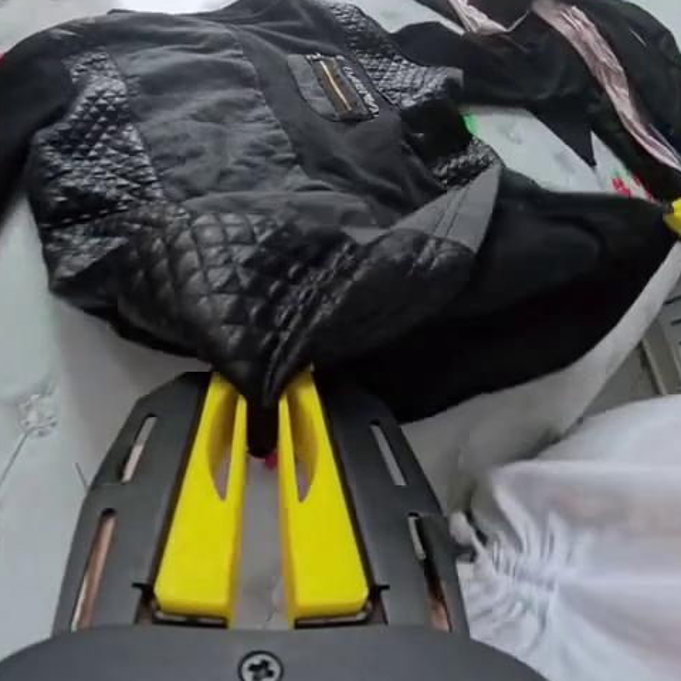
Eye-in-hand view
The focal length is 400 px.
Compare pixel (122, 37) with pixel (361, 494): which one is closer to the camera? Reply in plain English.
Pixel (361, 494) is closer.

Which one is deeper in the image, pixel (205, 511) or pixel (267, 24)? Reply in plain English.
Pixel (267, 24) is further.

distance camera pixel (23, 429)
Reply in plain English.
Looks like 22.7 centimetres.

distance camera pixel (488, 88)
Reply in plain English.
52.8 centimetres or so.

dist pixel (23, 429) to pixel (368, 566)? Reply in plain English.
Straight line: 28.7 centimetres.

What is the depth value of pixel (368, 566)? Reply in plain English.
I'd say 6.6 centimetres.

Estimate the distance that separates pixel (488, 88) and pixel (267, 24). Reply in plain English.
Roughly 33.4 centimetres in a straight line.

